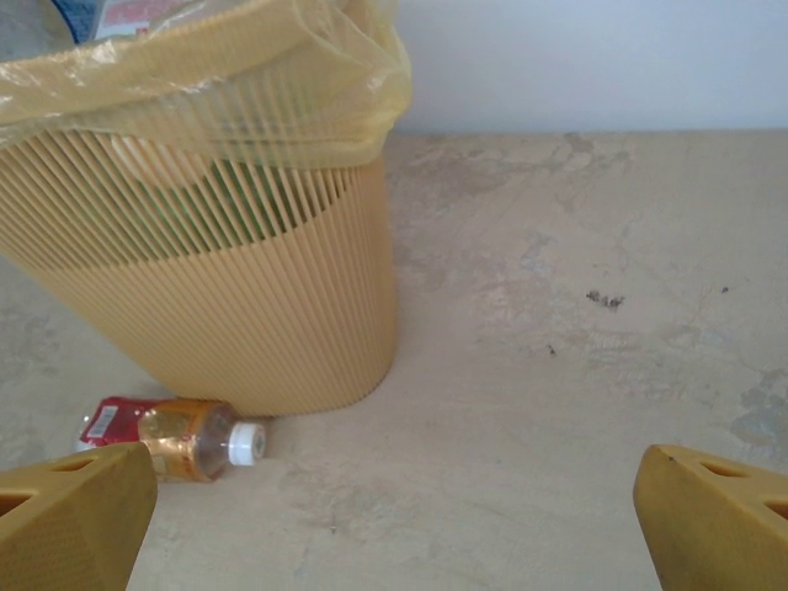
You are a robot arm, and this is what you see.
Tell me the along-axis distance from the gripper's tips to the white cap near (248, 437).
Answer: 19.4 centimetres forward.
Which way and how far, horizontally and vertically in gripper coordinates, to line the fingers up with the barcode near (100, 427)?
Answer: In the gripper's frame, pointing the fingers straight at the barcode near (100, 427) calls for a shift of 21.3 centimetres to the left and 17.1 centimetres down.
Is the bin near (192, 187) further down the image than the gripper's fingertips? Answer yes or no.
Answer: No.
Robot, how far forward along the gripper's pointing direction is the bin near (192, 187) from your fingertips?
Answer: Estimated 14.7 centimetres.
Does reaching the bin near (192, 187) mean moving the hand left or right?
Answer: For the bin near (192, 187), it's left.
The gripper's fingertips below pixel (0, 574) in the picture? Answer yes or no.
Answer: No.
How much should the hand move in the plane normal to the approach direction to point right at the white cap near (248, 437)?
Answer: You'd move 10.6 centimetres to the left and 17.7 centimetres down.
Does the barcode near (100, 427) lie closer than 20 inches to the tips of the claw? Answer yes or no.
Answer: yes
